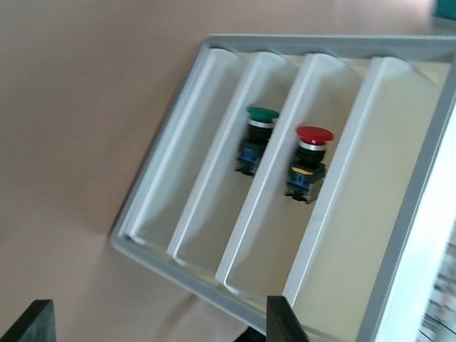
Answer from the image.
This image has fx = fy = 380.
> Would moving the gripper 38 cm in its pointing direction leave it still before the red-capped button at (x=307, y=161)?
no
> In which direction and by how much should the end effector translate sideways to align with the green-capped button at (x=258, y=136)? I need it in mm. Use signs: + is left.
-93
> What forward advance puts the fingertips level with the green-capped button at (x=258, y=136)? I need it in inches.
11.0
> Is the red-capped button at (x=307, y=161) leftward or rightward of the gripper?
right
